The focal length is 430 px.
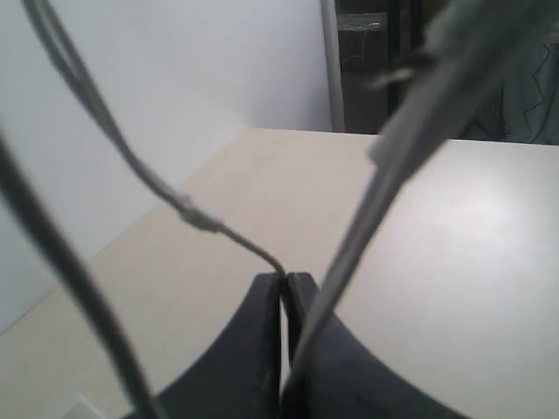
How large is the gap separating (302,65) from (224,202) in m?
0.681

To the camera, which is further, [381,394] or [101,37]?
[101,37]

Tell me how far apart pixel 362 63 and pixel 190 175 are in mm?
2904

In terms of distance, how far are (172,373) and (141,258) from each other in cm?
23.6

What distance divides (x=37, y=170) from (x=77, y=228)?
11.2cm

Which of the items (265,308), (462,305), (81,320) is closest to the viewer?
(265,308)

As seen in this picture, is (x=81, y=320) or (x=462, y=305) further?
(x=81, y=320)

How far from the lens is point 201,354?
50.2 cm

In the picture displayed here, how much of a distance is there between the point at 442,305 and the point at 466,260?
0.092 m

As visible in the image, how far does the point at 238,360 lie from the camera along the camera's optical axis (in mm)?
75

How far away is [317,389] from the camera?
0.214 feet

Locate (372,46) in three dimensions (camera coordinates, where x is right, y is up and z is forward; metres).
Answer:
(0.744, 1.130, 3.410)

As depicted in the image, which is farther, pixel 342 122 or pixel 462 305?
pixel 342 122

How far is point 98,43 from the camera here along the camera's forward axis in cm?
65.7

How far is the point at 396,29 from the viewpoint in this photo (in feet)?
7.765

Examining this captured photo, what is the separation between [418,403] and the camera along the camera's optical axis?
0.061m

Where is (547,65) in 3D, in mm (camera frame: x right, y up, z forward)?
(927, 430, 1497)

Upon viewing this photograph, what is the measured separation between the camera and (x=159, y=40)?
767mm

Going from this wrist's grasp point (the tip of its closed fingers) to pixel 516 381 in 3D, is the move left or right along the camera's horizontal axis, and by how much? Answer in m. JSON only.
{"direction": "right", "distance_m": 0.228}

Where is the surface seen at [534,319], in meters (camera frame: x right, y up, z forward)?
(0.281, -0.142, 0.476)

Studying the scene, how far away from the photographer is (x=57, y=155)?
62.0 cm

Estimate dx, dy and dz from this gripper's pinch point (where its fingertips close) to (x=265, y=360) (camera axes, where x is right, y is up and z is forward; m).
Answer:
(-0.004, 0.002, -0.045)

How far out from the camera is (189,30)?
2.736 feet

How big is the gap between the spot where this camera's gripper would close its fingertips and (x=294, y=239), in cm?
54.4

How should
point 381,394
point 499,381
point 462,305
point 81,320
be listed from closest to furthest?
point 381,394 < point 499,381 < point 462,305 < point 81,320

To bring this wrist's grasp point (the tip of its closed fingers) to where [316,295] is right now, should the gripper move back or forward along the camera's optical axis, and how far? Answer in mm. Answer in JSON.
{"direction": "back", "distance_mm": 20}

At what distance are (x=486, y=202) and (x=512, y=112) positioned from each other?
1772mm
